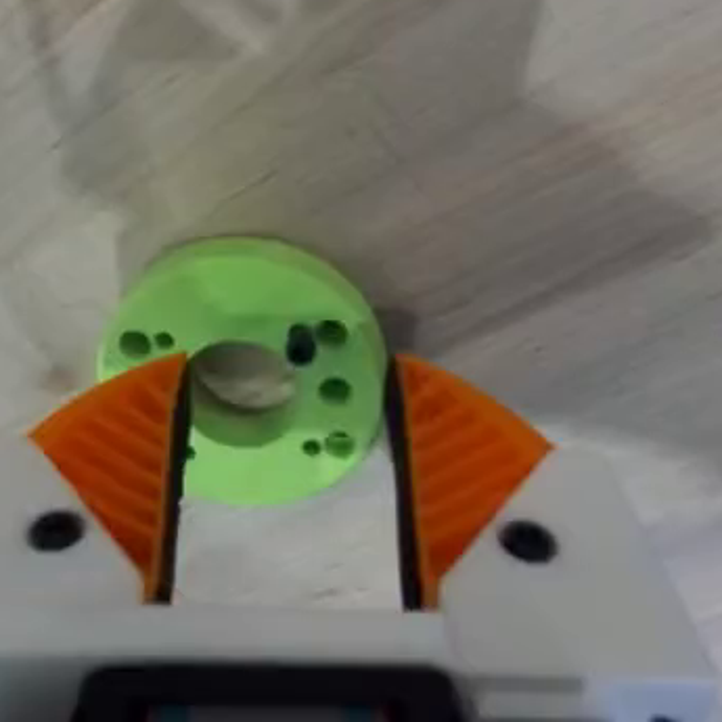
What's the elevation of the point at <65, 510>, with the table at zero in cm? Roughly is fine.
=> about 13 cm
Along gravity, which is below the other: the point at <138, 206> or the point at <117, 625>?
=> the point at <138, 206>
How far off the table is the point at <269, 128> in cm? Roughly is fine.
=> about 0 cm
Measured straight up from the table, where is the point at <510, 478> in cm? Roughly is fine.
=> about 12 cm
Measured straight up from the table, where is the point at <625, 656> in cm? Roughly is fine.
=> about 15 cm
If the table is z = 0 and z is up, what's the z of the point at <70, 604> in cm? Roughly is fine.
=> about 15 cm
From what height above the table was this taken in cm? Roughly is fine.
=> about 21 cm
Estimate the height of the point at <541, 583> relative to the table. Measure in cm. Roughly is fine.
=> about 14 cm
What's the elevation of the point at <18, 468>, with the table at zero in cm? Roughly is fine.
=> about 13 cm
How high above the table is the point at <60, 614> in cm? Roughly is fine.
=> about 15 cm
